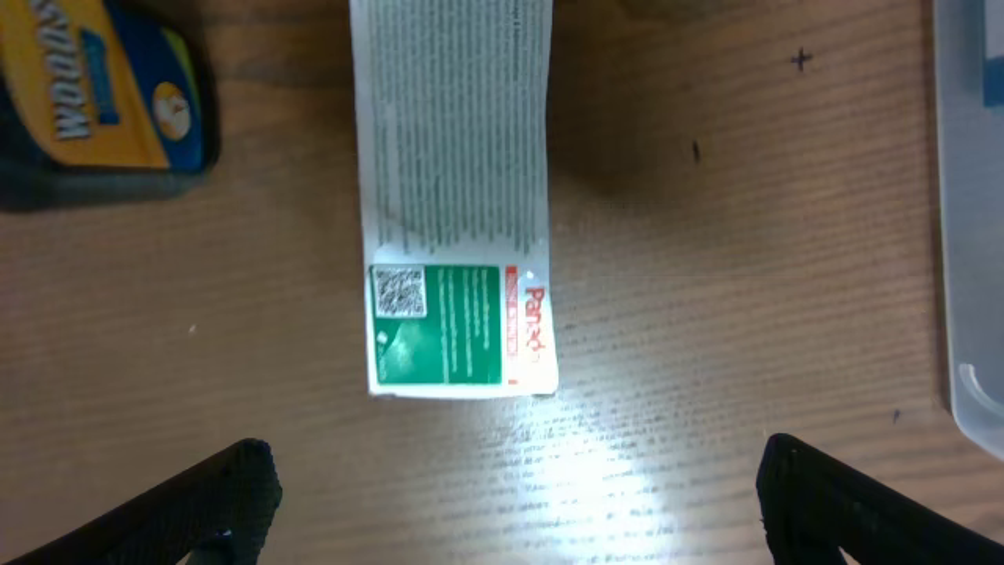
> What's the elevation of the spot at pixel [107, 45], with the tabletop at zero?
It's 4.0 centimeters up.
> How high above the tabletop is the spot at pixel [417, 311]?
It's 2.9 centimeters up.
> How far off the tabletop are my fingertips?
I'd estimate 7.1 centimeters.
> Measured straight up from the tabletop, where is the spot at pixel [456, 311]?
It's 3.0 centimeters up.
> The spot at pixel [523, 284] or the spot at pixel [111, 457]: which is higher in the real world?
The spot at pixel [523, 284] is higher.
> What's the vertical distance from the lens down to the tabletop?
The camera is at 15.7 centimeters.
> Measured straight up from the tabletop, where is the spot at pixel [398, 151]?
It's 3.1 centimeters up.
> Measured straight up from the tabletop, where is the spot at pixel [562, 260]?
Its height is 0.0 centimeters.
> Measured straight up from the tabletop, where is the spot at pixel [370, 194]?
It's 2.9 centimeters up.
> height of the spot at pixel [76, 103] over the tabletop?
Its height is 5.2 centimeters.
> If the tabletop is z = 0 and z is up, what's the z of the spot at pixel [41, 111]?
Its height is 6.0 centimeters.
